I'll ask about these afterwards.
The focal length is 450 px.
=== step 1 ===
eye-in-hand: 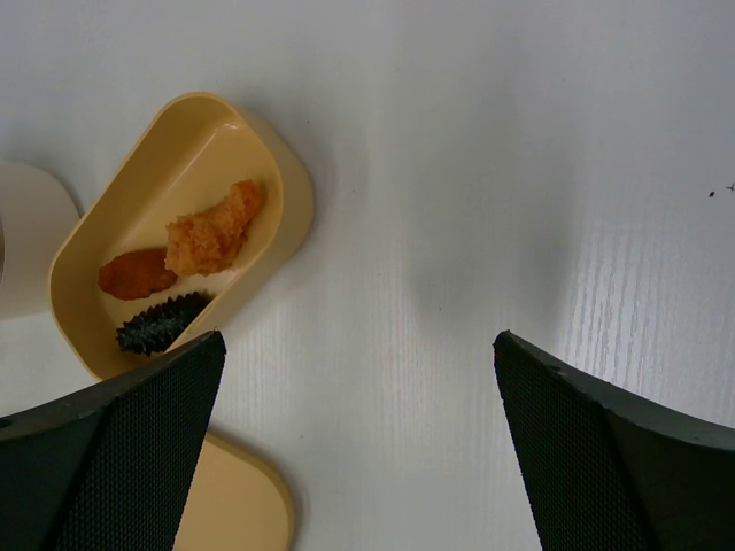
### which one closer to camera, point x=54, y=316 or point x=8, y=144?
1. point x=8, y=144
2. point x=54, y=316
2. point x=54, y=316

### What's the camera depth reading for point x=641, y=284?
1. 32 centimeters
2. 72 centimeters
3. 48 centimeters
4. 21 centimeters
4. 21 centimeters

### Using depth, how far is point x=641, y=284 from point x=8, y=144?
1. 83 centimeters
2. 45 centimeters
2. 45 centimeters

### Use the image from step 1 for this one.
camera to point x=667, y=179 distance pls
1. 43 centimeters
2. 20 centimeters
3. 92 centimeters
2. 20 centimeters

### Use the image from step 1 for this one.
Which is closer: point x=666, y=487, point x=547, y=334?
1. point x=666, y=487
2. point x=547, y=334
1. point x=666, y=487

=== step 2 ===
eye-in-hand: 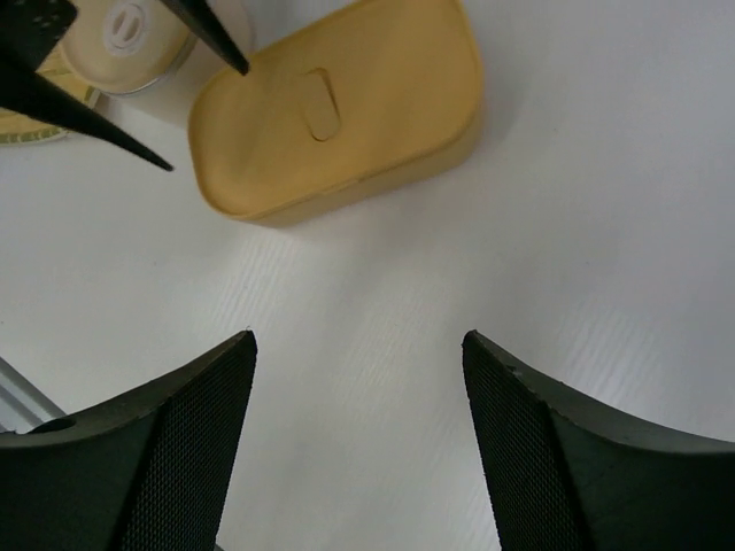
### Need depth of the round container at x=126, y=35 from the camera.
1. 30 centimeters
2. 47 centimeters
1. 30 centimeters

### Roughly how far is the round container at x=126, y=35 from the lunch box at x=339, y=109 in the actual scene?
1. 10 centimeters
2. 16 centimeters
2. 16 centimeters

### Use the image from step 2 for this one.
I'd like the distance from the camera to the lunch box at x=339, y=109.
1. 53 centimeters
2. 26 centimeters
2. 26 centimeters

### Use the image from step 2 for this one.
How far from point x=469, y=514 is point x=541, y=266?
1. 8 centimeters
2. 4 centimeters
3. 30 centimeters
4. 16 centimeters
4. 16 centimeters

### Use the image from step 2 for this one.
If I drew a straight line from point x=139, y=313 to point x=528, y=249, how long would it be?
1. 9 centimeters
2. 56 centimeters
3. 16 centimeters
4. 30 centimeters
4. 30 centimeters

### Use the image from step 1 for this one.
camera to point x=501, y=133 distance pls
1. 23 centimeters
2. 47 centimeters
1. 23 centimeters

